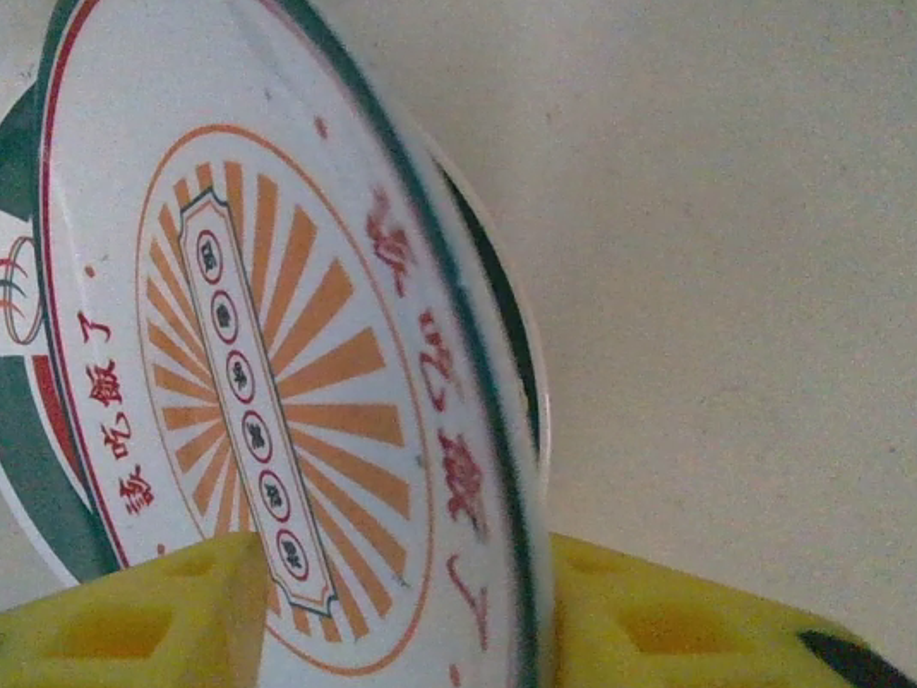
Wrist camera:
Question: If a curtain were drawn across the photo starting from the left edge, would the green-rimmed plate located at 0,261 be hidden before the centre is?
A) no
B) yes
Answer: B) yes

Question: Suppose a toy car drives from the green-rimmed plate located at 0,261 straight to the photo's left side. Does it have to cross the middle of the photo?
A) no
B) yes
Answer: A) no

